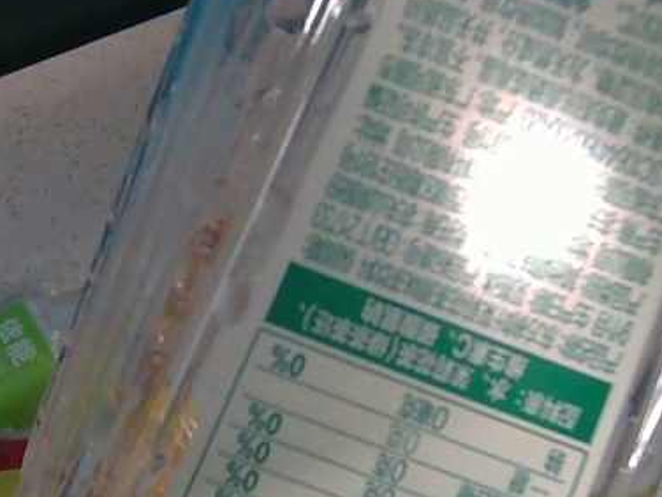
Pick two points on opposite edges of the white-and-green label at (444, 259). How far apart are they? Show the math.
Real size ≈ 3.0 cm
Edge pixels: (297, 199), (647, 342)
Size in pixels = √((647 − 297)² + (342 − 199)²) = 378 px
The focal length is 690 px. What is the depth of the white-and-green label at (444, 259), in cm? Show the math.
Distance = focal length × real size / size in pixels = 690 × 3.0 / 378 = 5.5 cm
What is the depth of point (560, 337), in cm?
5.4
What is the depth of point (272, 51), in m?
0.054
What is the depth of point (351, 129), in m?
0.053
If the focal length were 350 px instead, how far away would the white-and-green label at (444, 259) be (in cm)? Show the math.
Distance = focal length × real size / size in pixels = 350 × 3.0 / 378 = 2.8 cm
